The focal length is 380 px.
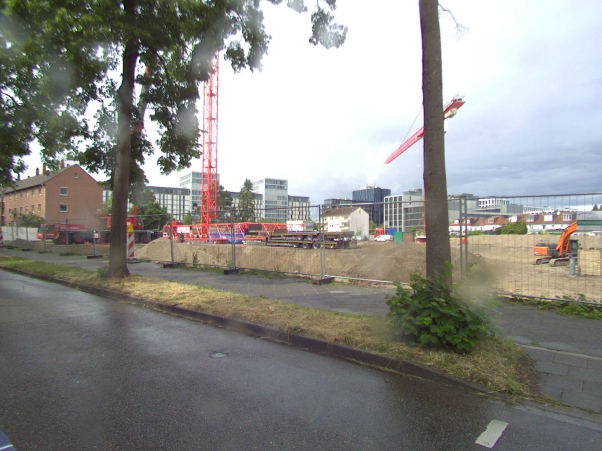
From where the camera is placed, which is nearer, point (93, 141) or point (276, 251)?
point (93, 141)

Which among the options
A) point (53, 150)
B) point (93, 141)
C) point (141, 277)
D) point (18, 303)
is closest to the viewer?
point (18, 303)

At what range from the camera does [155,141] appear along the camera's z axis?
1248 centimetres

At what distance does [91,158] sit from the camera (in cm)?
1139

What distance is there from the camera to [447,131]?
4.98m

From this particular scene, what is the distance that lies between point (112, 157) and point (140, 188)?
1413 millimetres

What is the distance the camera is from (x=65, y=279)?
35.1 feet

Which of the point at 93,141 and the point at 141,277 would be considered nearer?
the point at 141,277

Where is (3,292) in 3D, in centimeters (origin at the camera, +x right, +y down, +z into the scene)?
(-731, 160, 897)

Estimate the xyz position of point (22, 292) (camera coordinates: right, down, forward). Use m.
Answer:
(-6.86, 1.60, 9.00)

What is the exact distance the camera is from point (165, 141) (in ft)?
35.1

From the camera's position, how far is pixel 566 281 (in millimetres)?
30418

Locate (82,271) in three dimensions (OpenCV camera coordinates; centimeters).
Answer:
(-732, 150, 1239)

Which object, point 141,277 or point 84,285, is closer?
point 84,285

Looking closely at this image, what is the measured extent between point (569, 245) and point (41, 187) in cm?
7560

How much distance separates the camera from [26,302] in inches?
303

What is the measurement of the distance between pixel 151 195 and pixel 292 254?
94.2 feet

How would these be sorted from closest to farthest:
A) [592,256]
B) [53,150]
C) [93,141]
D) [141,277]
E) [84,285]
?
[84,285]
[141,277]
[93,141]
[53,150]
[592,256]

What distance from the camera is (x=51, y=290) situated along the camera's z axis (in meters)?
9.49

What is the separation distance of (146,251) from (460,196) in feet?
114

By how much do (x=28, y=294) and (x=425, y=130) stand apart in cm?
923

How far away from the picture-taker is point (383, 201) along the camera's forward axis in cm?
861

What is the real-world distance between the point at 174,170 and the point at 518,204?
394 inches
